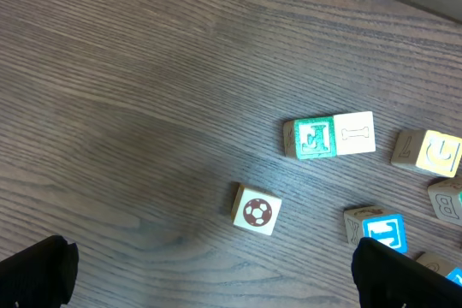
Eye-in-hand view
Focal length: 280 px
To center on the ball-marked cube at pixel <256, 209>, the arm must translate right.
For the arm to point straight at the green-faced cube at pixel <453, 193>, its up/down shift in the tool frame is 4.8 centimetres down.
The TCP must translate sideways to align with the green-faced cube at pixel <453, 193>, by 19.4 centimetres right.
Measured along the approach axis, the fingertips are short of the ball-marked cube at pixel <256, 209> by 10.1 centimetres.
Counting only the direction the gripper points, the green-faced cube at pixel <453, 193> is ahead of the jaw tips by 10.8 centimetres.
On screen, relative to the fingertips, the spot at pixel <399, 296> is lower.
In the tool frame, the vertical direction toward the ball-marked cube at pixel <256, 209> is down.
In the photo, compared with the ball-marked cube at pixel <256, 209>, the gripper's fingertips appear lower.
